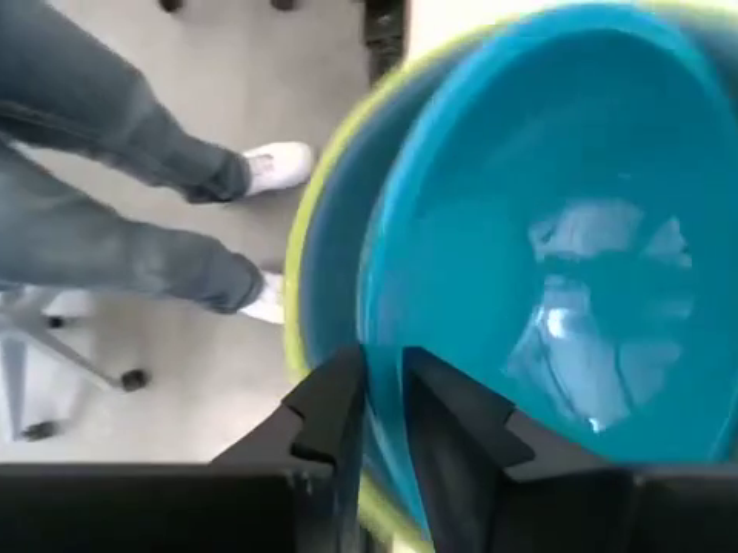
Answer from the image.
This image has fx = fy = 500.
**In the wrist view, how should the gripper be shifted to sit in line with the teal bowl located at column 581, row 263? A rough figure will do.**
Right by 0.07 meters, up by 0.00 meters.

**If the hand keeps moving straight where it points, how far until the fingertips are level with the teal bowl located at column 581, row 263? A rough figure will do.**
0.05 meters.

